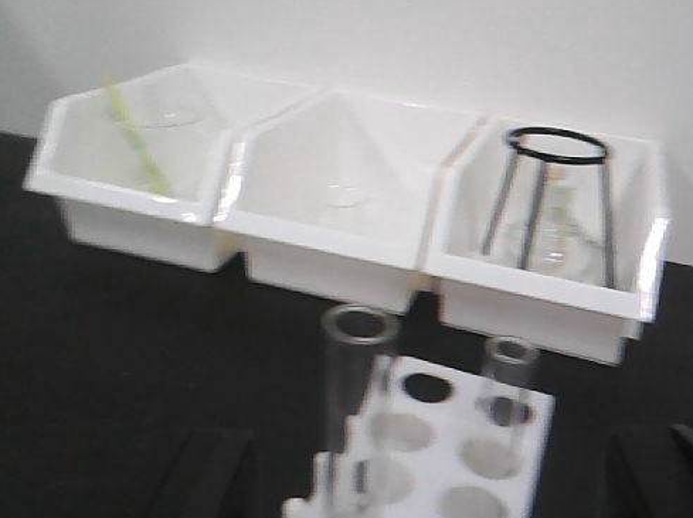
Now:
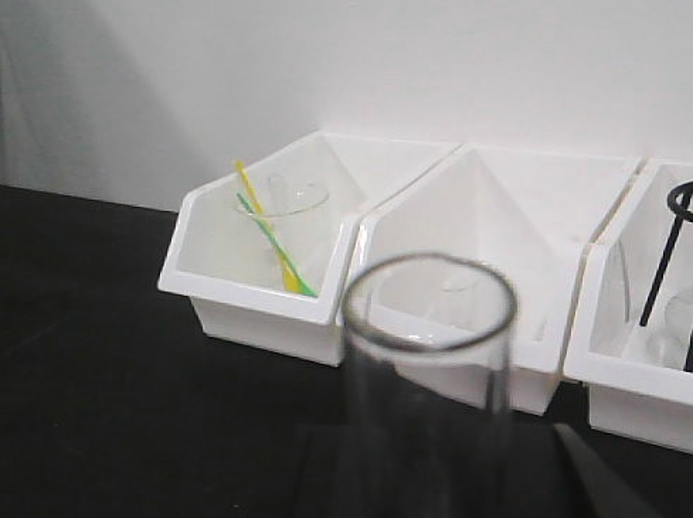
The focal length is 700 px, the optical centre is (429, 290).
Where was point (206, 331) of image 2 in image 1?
[74, 239]
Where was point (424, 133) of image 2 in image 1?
[293, 74]
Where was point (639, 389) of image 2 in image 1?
[484, 283]
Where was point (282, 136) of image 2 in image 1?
[146, 64]
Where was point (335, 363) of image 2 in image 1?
[211, 269]
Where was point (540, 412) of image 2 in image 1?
[403, 312]
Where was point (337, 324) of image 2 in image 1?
[214, 227]
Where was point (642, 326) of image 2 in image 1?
[484, 254]
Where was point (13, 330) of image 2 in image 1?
out of view
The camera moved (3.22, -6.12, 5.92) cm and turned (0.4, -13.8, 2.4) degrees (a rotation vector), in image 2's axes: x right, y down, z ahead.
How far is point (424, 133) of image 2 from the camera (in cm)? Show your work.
Match in image 1: (293, 74)
Lens distortion: small
Corrected for the turn = (293, 74) rotated by (-0.4, 13.8, -2.4) degrees = (455, 86)
Parallax in y = 86 - 133 = -47 px
Pixels from centre = 86 - 290 = -204 px
Depth = (focal length * move down - pixels from centre * move ahead) / parallax = (700 * (-6.12) - (-204) * 5.92) / (-47) = (-4284 - (-1207.68)) / (-47) = -3076.32 / (-47) = 65.5 cm
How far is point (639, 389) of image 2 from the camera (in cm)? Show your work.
Match in image 1: (484, 283)
Lens distortion: small
Corrected for the turn = (484, 283) rotated by (-0.4, 13.8, -2.4) degrees = (660, 282)
Parallax in y = 282 - 389 = -107 px
Pixels from centre = 282 - 290 = -8 px
Depth = (focal length * move down - pixels from centre * move ahead) / parallax = (700 * (-6.12) - (-8) * 5.92) / (-107) = (-4284 - (-47.36)) / (-107) = -4236.64 / (-107) = 39.6 cm
